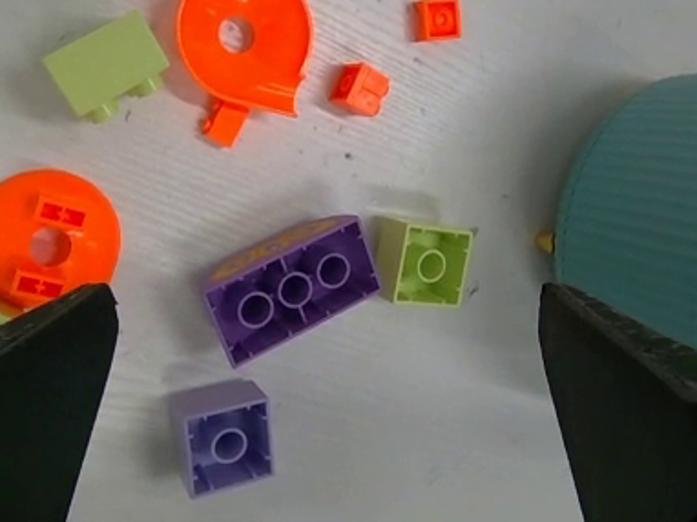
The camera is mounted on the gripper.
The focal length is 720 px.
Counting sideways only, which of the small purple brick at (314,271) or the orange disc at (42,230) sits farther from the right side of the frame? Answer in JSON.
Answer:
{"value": "the orange disc"}
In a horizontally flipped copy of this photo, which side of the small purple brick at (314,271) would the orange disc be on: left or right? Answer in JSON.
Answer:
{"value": "right"}
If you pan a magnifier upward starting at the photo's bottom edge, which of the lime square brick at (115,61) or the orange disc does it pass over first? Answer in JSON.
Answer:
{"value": "the orange disc"}
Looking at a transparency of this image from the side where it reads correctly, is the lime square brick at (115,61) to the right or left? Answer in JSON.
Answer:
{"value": "left"}
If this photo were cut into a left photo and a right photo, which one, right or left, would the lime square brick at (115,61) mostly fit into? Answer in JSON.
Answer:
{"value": "left"}
